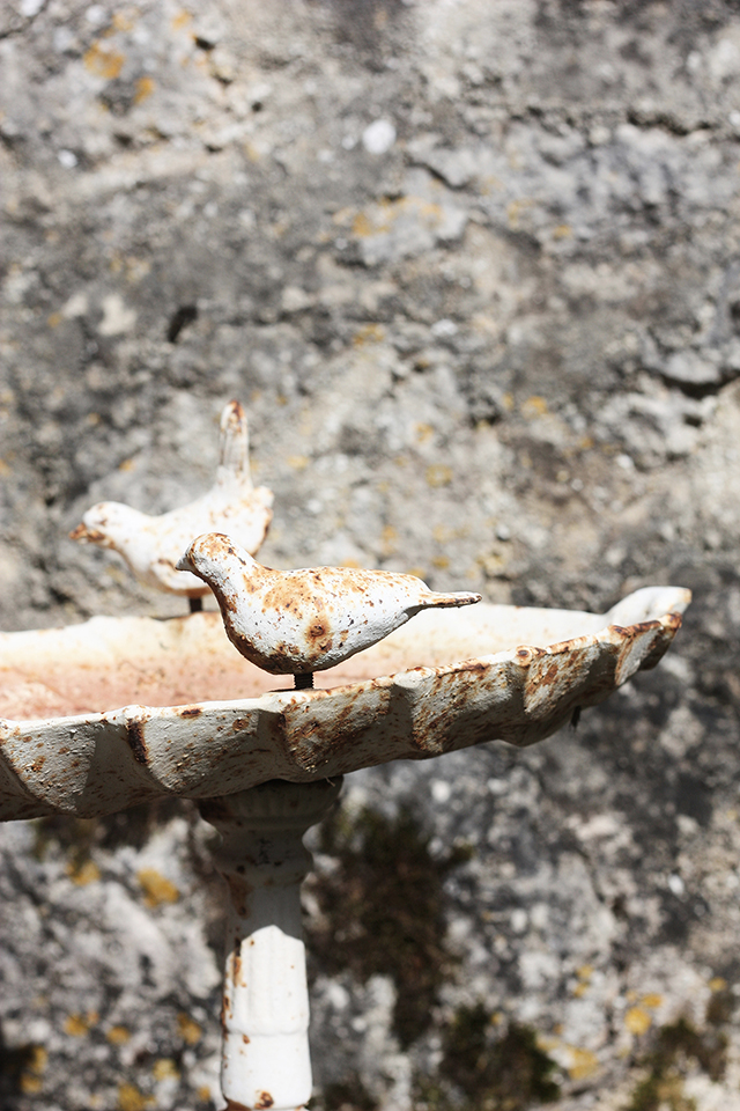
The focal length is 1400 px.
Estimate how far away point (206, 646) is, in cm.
80.8
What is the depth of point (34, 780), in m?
0.614
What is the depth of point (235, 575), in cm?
62.5
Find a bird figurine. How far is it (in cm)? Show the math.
Pixel: (304, 606)
Endpoints: (177, 565), (480, 600)
Span in the image = √((480 - 177)² + (600 - 565)²) = 305 px
True span ≈ 13.5 cm
Depth = focal length · true span / span in the image = 1400 · 13.5 / 305 = 62.0 cm
